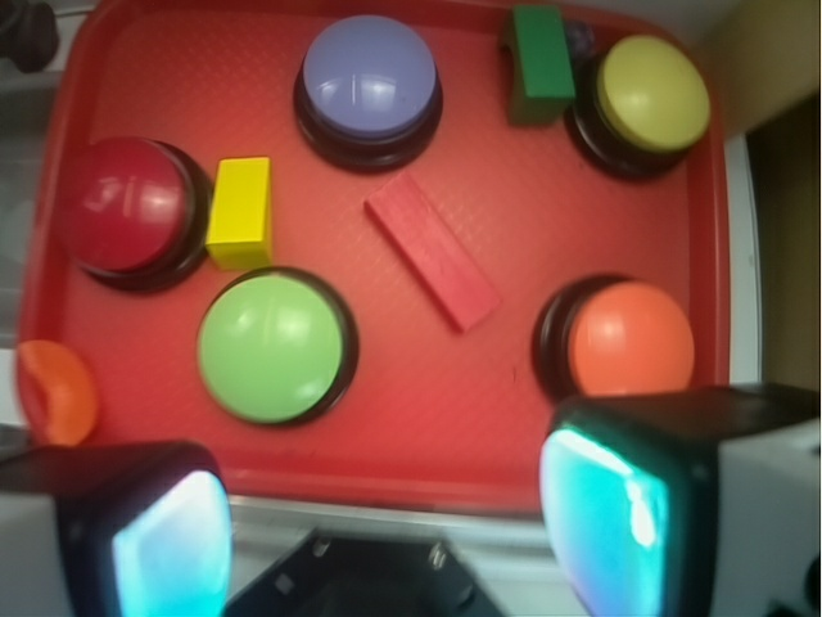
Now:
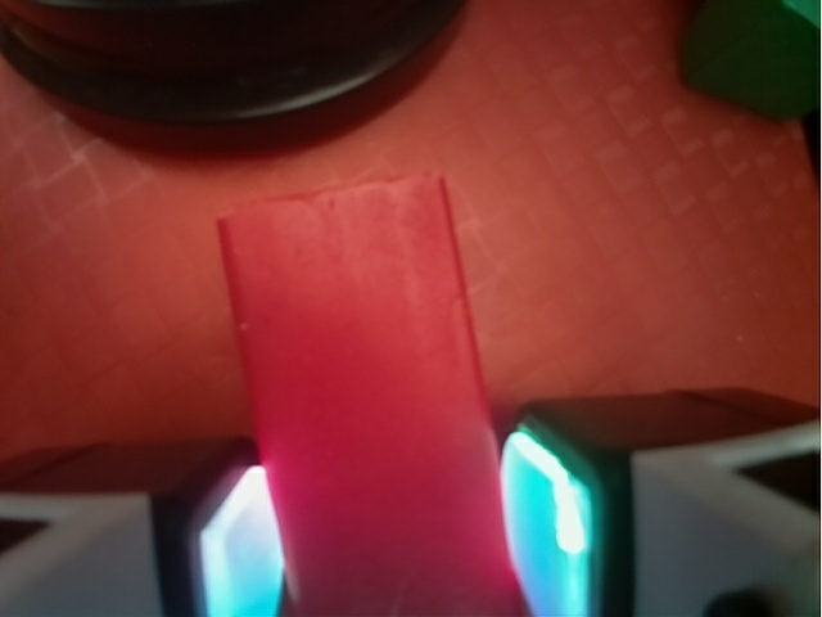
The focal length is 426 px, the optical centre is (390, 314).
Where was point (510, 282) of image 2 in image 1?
[466, 193]
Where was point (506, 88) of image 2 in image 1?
[456, 140]
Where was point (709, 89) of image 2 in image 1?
[519, 125]
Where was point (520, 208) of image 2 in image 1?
[465, 173]
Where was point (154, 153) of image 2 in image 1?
[366, 175]
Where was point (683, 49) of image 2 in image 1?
[509, 114]
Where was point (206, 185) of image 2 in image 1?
[381, 181]
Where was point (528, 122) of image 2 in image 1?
[464, 149]
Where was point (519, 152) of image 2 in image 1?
[462, 157]
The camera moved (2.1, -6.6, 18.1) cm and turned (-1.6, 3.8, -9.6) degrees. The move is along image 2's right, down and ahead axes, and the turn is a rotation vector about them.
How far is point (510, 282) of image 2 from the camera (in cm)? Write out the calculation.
In image 1: (466, 193)
Lens distortion: small
Corrected for the turn = (466, 193) rotated by (1.6, -3.8, 9.6) degrees = (458, 194)
Shift in y = 194 − 282 = -88 px
Pixels from centre = 194 − 314 = -120 px
Depth = (focal length × move down − pixels from centre × move ahead) ÷ shift = (426 × (-6.6) − (-120) × 18.1) ÷ (-88) = (-2811.6 − (-2172)) ÷ (-88) = -639.6 ÷ (-88) = 7.3 cm
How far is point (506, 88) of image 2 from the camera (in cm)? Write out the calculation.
In image 1: (456, 140)
Lens distortion: small
Corrected for the turn = (456, 140) rotated by (1.6, -3.8, 9.6) degrees = (457, 139)
Shift in y = 139 − 88 = 51 px
Pixels from centre = 139 − 314 = -175 px
Depth = (focal length × move down − pixels from centre × move ahead) ÷ shift = (426 × (-6.6) − (-175) × 18.1) ÷ 51 = (-2811.6 − (-3167.5)) ÷ 51 = 355.9 ÷ 51 = 7.0 cm
